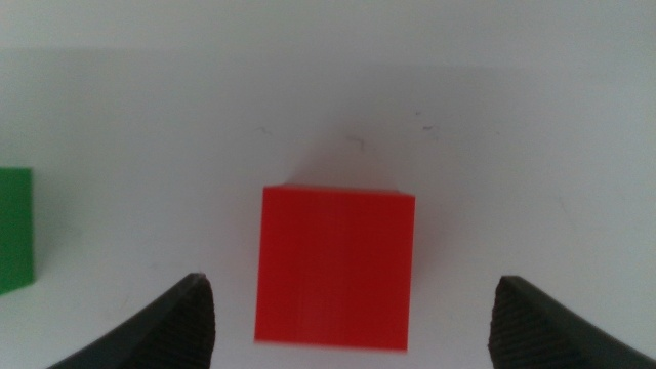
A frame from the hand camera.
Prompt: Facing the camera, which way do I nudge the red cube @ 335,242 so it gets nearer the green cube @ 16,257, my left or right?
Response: right

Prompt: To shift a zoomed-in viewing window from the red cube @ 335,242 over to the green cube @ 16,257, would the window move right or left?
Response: left

